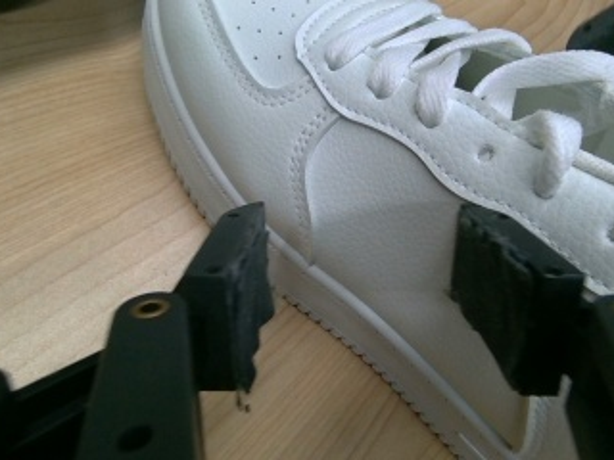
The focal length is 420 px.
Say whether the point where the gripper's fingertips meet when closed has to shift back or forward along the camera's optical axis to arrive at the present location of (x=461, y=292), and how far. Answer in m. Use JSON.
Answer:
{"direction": "back", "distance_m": 0.020}

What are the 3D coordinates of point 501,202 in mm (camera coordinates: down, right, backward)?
(-6, 41, -86)

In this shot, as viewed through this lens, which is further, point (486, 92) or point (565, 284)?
point (486, 92)

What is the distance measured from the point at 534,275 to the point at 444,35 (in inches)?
3.34

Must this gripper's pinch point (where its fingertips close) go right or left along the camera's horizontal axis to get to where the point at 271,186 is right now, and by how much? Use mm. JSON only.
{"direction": "left", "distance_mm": 24}

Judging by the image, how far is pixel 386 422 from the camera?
150 millimetres

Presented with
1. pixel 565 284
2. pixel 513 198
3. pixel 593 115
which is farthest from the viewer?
pixel 593 115

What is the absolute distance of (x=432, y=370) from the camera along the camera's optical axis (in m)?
0.12

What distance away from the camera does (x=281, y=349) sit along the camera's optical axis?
0.15 m

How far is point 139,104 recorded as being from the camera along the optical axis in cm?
17.0

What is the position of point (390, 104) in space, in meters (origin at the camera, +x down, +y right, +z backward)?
(-0.033, 0.022, -0.110)

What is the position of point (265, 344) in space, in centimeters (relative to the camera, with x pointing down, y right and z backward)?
(4.0, -1.4, -14.8)

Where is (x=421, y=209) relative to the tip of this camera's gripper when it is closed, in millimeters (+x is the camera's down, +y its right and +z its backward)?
(-7, 15, 8)

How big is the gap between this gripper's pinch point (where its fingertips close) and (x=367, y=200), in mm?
12

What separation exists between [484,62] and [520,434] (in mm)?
99

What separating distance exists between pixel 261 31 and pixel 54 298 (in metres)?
0.11

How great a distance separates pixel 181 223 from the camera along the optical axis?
156 mm

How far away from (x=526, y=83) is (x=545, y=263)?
0.07 metres

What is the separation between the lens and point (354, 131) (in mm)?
115

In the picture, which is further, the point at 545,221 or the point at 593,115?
the point at 593,115

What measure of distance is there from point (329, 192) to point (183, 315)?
0.214 feet

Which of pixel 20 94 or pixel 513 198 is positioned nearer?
pixel 513 198

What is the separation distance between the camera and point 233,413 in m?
0.14

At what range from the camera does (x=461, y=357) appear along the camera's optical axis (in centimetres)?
10.2

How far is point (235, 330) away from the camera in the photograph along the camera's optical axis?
76mm

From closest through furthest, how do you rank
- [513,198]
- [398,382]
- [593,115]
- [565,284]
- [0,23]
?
[565,284] → [513,198] → [593,115] → [398,382] → [0,23]

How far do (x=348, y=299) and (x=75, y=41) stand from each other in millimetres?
152
